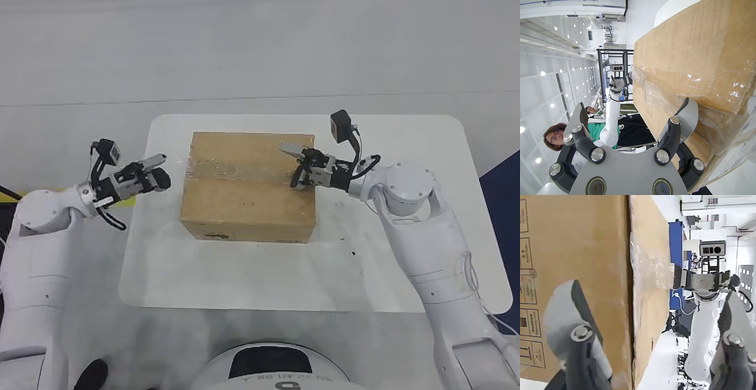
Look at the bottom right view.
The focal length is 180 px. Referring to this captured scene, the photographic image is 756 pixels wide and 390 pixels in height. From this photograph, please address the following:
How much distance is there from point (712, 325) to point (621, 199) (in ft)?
1.610

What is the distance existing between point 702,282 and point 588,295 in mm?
320

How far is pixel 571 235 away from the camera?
18.3 centimetres

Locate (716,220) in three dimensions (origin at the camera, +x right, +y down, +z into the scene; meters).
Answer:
(3.160, -2.904, 6.854)

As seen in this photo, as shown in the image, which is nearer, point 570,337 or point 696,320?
point 570,337

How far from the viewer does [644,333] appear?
219 mm

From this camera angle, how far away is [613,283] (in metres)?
0.178

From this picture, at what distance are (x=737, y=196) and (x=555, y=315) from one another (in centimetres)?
684.8

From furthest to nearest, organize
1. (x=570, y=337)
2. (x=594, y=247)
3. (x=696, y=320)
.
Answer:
(x=696, y=320), (x=594, y=247), (x=570, y=337)

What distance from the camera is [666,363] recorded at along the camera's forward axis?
5444 millimetres

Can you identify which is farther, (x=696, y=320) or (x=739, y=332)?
(x=696, y=320)

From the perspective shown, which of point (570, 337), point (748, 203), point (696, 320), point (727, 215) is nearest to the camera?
point (570, 337)

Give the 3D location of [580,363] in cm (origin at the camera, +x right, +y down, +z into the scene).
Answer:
(-2.3, 2.9, 7.5)

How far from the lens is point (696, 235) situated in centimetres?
726.4

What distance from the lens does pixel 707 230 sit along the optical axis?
705.9 centimetres

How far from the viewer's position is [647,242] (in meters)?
0.220

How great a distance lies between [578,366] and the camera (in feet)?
0.241

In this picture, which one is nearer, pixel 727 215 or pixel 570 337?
pixel 570 337

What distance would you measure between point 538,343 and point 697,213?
7.130 metres

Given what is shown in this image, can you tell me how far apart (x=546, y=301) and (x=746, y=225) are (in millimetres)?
8273

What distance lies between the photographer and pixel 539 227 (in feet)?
0.627

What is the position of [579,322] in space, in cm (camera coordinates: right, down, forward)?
(-2.8, 1.4, 8.9)

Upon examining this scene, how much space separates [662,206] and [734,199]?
9.665ft
